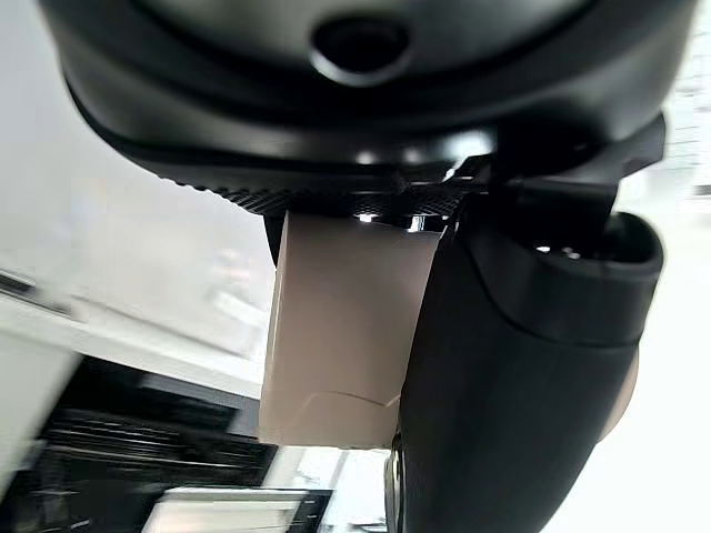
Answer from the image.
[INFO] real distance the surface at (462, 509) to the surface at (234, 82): 8.6 centimeters
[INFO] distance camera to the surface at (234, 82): 4.7 centimeters
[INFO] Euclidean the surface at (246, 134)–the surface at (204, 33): 1.3 centimeters
